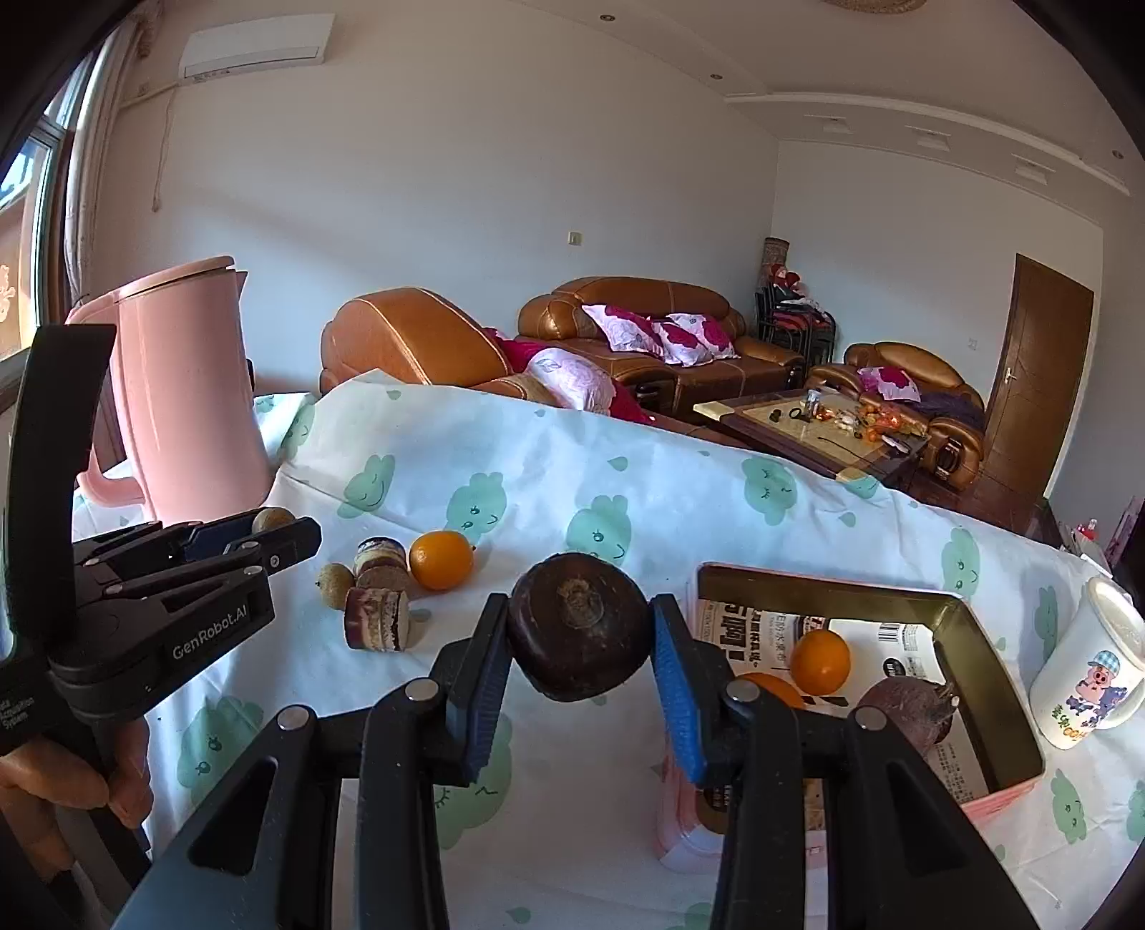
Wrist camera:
Question: Does the dark round fruit at (578, 614) come in narrower than 1.5cm?
(1) No
(2) Yes
Answer: (1) No

Question: Tell me whether the dark round fruit at (578, 614) is left or right of the small brown round fruit at (335, 579) in the image.
(1) left
(2) right
Answer: (2) right

Question: Is the dark round fruit at (578, 614) at a larger or smaller distance from the camera than the small brown round fruit at (335, 579)? Select farther or closer.
(1) farther
(2) closer
Answer: (2) closer

